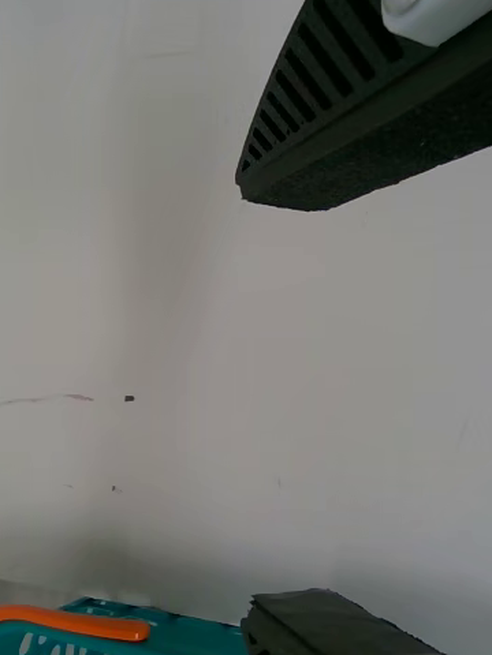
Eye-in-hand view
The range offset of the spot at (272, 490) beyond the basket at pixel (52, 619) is 49 millimetres.
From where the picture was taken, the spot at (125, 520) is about 326 millimetres away.
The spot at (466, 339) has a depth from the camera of 299 millimetres.
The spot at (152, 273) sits 344 millimetres from the camera.
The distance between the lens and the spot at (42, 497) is 339 millimetres.
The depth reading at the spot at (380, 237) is 317 millimetres.
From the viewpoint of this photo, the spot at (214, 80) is 352 millimetres away.
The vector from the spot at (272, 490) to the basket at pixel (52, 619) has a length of 138 millimetres.
